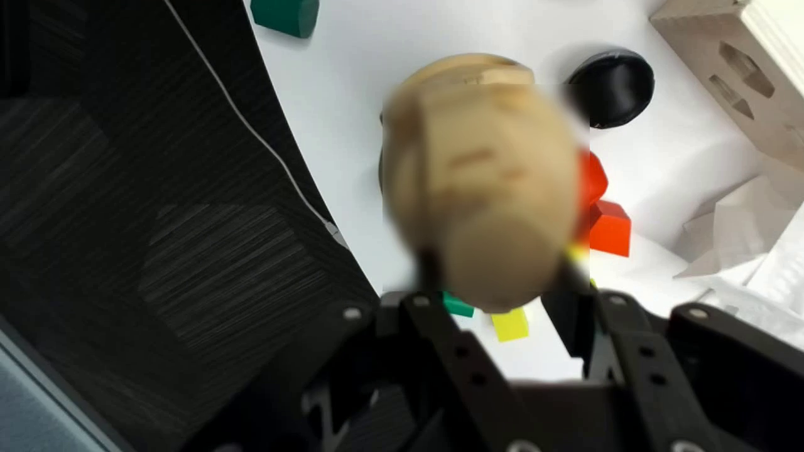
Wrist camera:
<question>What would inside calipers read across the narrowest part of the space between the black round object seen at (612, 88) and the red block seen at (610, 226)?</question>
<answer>69 mm</answer>
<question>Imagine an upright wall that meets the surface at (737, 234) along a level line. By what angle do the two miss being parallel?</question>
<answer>1°</answer>
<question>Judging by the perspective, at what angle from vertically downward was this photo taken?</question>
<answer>23°</answer>
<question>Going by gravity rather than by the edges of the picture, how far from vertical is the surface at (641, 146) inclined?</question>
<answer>90°</answer>
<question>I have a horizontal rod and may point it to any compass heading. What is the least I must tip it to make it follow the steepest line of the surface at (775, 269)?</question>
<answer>6°</answer>
